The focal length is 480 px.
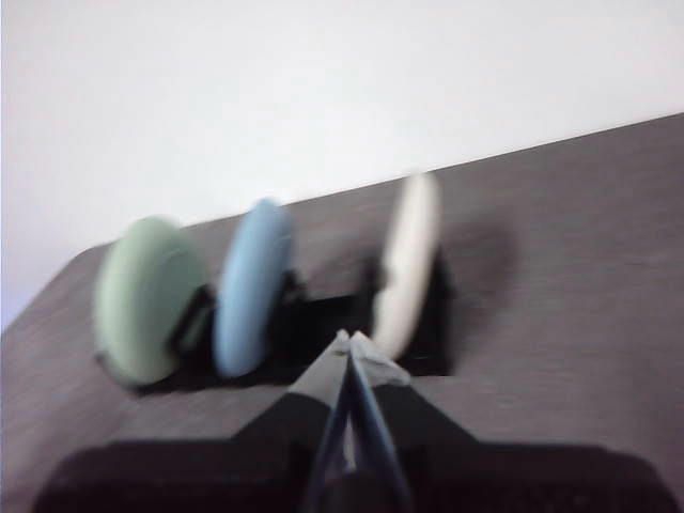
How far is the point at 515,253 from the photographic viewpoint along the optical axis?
1.845 feet

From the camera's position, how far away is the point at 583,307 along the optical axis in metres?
0.470

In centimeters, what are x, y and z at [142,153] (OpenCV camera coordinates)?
(-37.6, -18.5, 87.5)

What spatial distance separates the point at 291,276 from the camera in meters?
0.570

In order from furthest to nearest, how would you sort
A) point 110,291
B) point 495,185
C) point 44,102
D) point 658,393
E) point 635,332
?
point 44,102, point 495,185, point 110,291, point 635,332, point 658,393

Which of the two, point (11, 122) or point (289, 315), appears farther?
point (11, 122)

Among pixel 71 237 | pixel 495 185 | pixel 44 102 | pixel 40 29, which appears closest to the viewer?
pixel 495 185

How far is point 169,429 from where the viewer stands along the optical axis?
54.6 centimetres

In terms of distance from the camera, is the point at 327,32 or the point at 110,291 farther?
the point at 327,32

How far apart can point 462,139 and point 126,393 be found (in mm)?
596

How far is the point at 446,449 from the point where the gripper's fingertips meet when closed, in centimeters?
7.7

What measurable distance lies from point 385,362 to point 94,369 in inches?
27.58

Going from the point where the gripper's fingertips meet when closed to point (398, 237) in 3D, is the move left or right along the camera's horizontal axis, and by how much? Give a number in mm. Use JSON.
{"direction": "right", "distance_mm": 38}

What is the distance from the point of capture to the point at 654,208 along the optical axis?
53.7 centimetres

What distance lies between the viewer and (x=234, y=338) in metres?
0.443

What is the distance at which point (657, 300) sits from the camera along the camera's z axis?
445mm

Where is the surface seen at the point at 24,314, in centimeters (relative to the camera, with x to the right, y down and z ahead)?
(-61.4, 11.2, 91.0)

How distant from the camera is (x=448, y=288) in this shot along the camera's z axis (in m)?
0.540

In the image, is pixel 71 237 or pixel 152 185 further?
pixel 71 237

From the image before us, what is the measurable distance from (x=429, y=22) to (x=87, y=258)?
0.819m

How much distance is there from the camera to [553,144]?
711mm

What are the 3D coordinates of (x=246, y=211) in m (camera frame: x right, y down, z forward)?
(-0.199, -0.084, 0.917)

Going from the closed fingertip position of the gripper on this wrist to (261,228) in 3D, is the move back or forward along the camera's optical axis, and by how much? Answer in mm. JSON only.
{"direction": "forward", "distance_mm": 322}

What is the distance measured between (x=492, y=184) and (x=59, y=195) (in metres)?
0.831

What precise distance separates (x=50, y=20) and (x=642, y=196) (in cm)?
88.1

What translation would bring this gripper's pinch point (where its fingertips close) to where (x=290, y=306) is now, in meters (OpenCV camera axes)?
(-0.075, 0.037, 0.461)

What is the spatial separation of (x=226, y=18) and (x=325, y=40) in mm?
148
